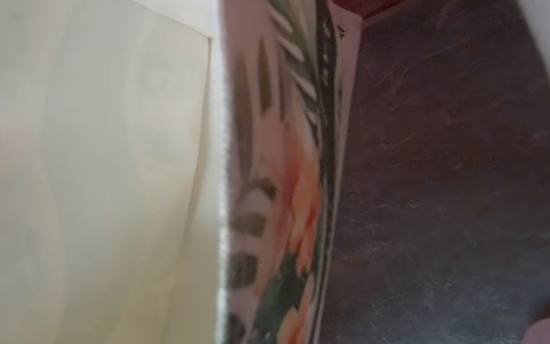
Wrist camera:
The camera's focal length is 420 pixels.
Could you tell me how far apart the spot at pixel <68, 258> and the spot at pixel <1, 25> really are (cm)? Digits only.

12.6

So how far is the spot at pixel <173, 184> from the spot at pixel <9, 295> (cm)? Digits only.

12.6

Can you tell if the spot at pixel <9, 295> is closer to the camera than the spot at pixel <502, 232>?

Yes

